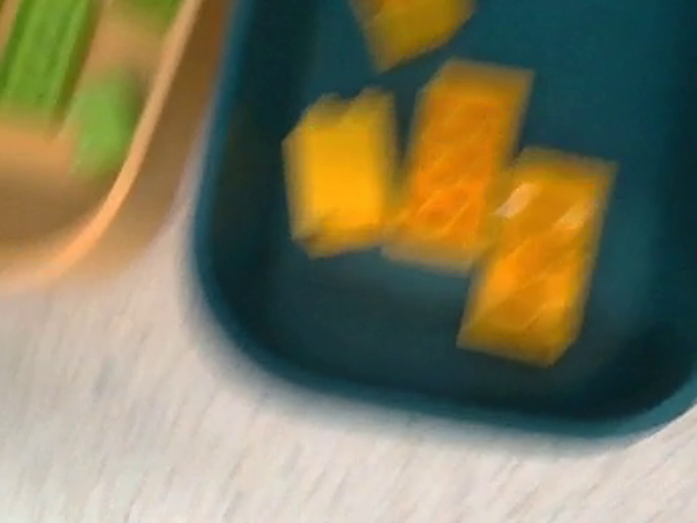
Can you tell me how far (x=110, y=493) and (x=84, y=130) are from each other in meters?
0.139

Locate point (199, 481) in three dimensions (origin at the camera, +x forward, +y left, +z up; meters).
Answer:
(0.295, 0.057, -0.083)

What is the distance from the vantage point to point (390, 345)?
294mm

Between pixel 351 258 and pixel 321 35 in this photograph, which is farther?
pixel 321 35

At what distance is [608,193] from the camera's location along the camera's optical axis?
0.299 metres

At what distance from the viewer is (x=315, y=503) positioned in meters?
0.290

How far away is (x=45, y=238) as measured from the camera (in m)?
0.320

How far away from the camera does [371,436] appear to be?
293 millimetres

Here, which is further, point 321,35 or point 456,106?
point 321,35

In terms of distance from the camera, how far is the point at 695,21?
0.971ft

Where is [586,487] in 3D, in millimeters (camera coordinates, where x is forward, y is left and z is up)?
(282, -83, -80)

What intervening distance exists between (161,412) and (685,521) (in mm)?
192

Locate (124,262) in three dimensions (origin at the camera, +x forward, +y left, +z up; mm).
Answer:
(304, 87, 0)

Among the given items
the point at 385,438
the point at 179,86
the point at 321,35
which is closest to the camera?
the point at 179,86

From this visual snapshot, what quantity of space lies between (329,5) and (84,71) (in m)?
0.108

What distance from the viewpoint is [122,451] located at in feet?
0.987

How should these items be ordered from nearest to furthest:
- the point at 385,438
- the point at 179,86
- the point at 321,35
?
the point at 179,86, the point at 385,438, the point at 321,35

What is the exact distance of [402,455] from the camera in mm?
291

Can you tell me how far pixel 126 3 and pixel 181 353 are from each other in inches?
5.81

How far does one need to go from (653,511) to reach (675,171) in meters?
0.118

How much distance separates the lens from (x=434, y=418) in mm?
226

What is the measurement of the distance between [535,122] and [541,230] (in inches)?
2.13

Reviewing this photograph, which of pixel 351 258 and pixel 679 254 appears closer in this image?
pixel 679 254
